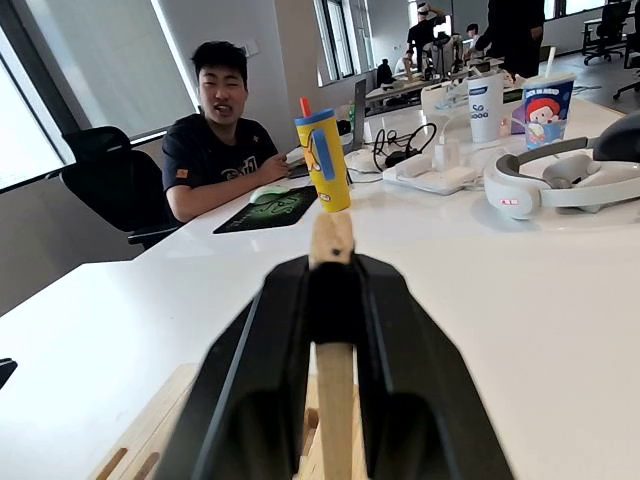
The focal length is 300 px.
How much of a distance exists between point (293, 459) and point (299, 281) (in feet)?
0.13

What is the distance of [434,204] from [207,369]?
584 mm

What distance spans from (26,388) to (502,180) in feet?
2.38

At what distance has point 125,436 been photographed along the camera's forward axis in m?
0.27

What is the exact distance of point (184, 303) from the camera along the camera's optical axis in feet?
1.65

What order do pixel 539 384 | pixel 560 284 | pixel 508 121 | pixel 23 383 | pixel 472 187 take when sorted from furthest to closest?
pixel 508 121 → pixel 472 187 → pixel 23 383 → pixel 560 284 → pixel 539 384

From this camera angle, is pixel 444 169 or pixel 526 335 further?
pixel 444 169

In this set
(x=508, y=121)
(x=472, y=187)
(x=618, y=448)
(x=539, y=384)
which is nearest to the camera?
(x=618, y=448)

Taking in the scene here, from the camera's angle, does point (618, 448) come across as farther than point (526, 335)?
No

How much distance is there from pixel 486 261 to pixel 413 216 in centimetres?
19.4

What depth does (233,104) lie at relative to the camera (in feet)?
3.34

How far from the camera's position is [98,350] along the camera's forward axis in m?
0.45

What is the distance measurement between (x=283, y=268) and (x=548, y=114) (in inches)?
29.49

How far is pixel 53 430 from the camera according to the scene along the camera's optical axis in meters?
0.33

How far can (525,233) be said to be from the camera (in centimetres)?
42.3

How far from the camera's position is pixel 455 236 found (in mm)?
466

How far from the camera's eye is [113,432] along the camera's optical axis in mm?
310

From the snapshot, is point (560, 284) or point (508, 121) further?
point (508, 121)

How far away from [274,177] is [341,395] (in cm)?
105.9

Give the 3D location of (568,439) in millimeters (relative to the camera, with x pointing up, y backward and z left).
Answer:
(-126, -204, -164)

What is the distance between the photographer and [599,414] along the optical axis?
21.1 cm

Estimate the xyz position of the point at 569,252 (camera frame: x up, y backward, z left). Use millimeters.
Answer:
(1, -366, -293)

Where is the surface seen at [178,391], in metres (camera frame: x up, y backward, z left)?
(-0.138, -0.303, 0.147)
